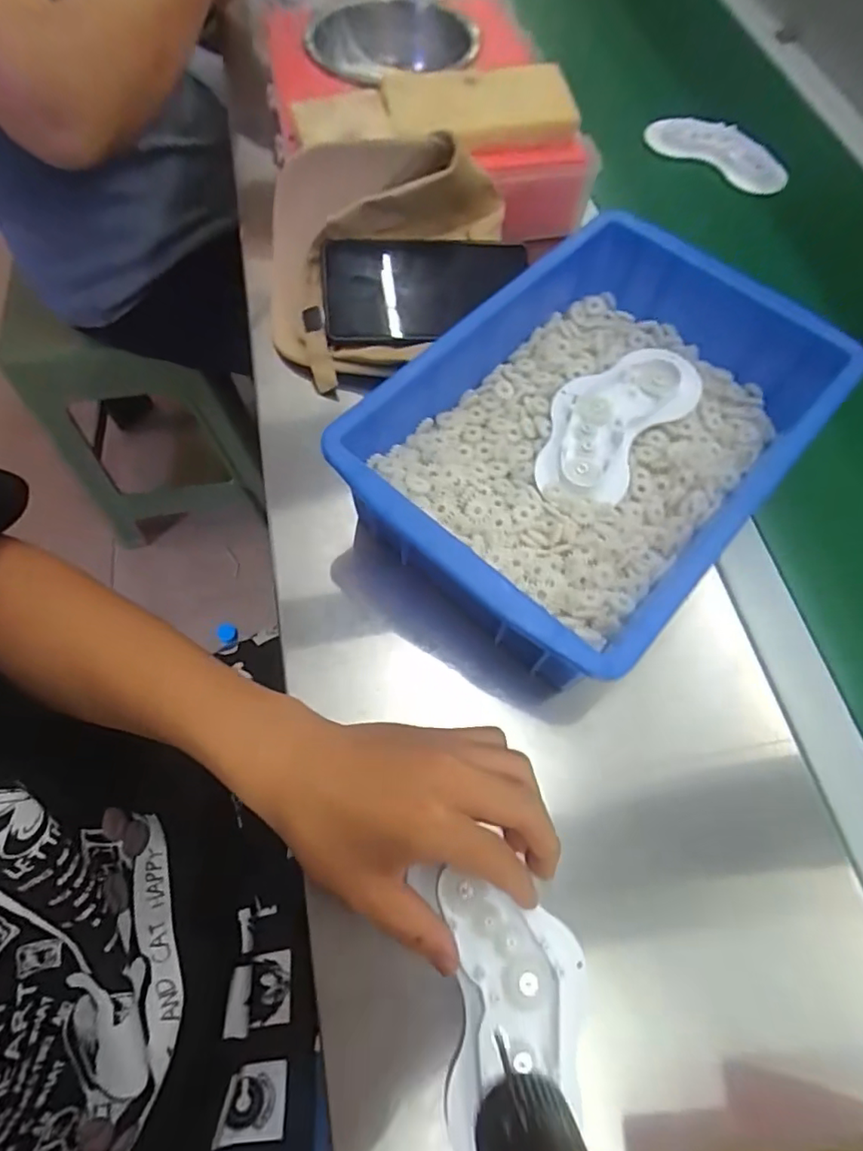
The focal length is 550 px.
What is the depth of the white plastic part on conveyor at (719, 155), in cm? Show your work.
Edges: (651, 123), (787, 184)
Actual size ≈ 15.5 cm
Size in pixels = √((787 - 651)² + (184 - 123)²) = 149 px
Distance from the camera = focal length × actual size / size in pixels = 550 × 15.5 / 149 = 57.2 cm
